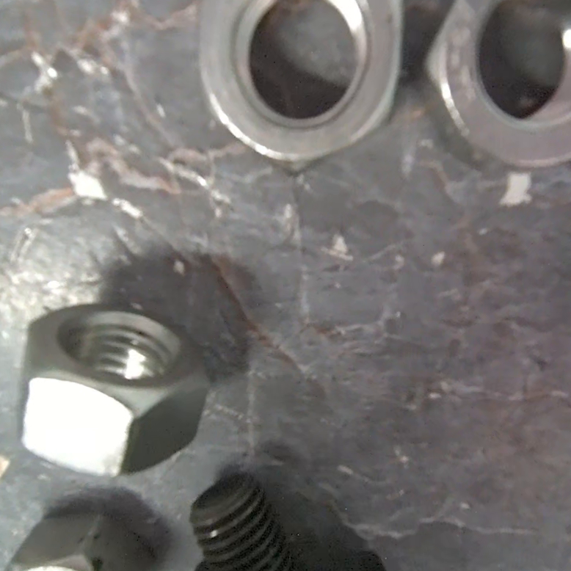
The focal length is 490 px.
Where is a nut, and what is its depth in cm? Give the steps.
Pixel: (120, 434)
Edge pixels: (23, 376), (202, 410)
Size in the image = √((202 - 23)² + (410 - 376)²) = 182 px
True size ≈ 2.3 cm
Depth = focal length · true size / size in the image = 490 · 2.3 / 182 = 6.2 cm
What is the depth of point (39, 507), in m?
0.096
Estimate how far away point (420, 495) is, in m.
0.090
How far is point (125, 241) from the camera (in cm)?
7.8
